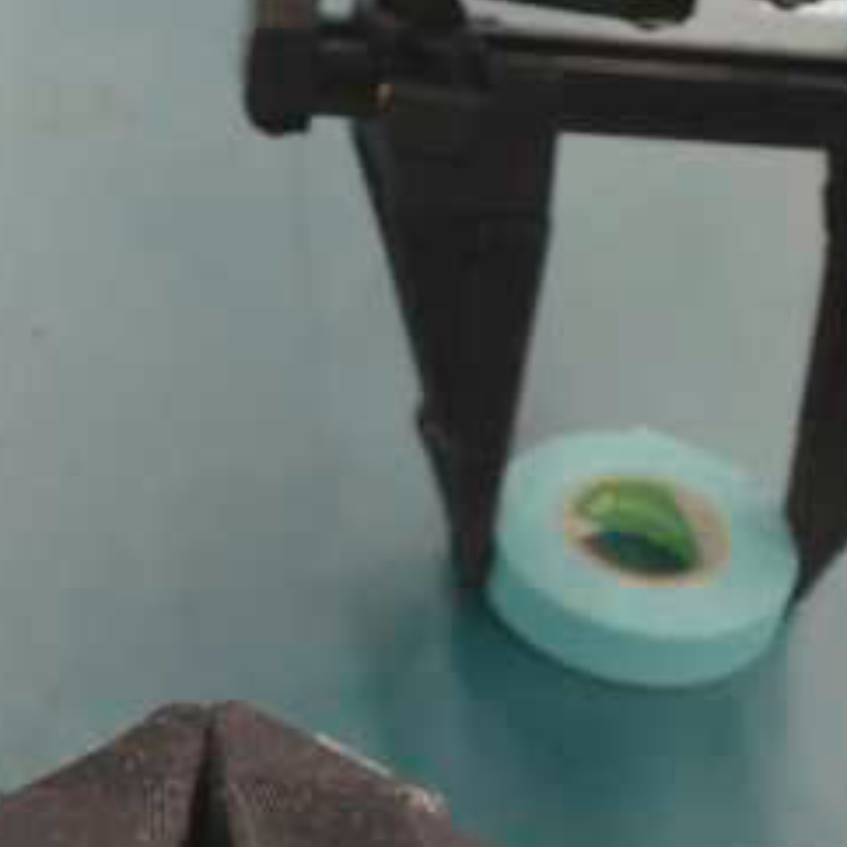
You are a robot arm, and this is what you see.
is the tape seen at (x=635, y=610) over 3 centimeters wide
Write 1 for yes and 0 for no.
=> 1
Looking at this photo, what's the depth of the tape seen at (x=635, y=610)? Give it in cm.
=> 36.6 centimeters
